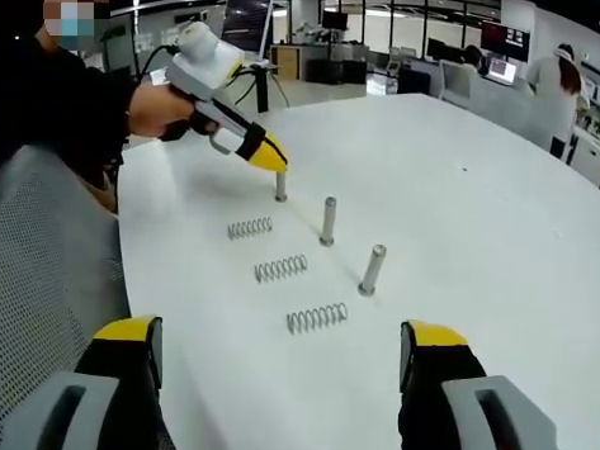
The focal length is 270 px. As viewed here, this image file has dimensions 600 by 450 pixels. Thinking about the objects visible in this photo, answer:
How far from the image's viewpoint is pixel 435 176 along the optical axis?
0.433 metres

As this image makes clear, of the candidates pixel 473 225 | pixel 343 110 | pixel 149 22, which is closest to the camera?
pixel 473 225

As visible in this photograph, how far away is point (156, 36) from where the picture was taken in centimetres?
397.5

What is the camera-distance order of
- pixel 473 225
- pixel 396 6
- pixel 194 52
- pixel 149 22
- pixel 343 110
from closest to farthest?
pixel 194 52 → pixel 473 225 → pixel 343 110 → pixel 149 22 → pixel 396 6

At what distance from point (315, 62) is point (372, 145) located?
15.276 ft

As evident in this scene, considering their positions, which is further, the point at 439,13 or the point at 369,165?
the point at 439,13

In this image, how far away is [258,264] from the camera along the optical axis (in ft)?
0.912

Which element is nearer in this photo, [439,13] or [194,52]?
[194,52]

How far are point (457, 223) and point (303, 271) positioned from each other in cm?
23.2

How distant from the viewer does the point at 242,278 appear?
0.864ft

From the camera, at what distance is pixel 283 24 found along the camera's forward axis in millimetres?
4714

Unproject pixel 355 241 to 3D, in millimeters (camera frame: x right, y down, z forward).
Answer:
(65, 19, 308)

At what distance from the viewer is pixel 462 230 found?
1.068 ft

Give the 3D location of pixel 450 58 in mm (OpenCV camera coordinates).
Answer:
(2886, -2966, 3691)

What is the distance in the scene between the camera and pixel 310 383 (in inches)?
7.22

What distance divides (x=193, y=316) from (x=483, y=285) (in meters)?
0.310

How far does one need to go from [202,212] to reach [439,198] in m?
0.354

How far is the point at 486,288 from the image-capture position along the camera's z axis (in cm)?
24.8

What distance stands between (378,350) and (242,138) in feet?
0.822

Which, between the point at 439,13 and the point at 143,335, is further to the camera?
the point at 439,13

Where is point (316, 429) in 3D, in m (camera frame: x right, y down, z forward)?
(0.016, 0.149, 0.154)

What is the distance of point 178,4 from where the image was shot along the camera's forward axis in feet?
12.533

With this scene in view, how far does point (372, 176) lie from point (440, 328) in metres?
0.360
